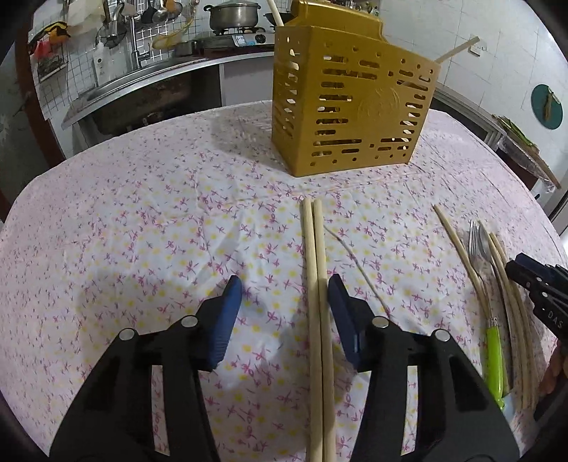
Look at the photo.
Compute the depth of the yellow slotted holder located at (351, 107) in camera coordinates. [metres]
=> 0.150 metres.
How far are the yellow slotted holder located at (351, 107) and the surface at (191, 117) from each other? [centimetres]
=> 22.1 centimetres.
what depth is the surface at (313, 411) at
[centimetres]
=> 8.2 centimetres.
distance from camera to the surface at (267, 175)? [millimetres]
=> 187 millimetres.
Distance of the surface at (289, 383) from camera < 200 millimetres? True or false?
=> True.
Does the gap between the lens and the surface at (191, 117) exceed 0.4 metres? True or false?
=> False.
